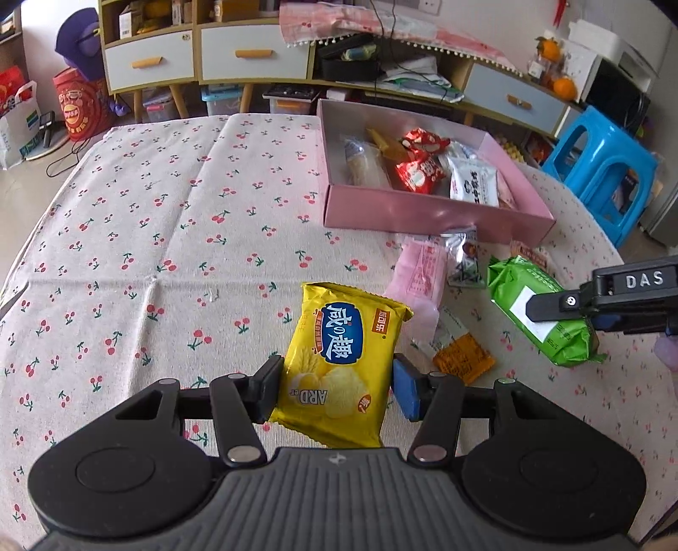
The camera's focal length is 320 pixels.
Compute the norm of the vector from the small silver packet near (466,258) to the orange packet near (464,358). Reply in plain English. The distance separating the small silver packet near (466,258) and the orange packet near (464,358) is roughly 9.1 cm.
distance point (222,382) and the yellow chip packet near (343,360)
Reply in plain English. The direct distance between point (222,382) and the yellow chip packet near (343,360) works out to 5.9 cm.
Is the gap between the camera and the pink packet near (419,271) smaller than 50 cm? Yes.
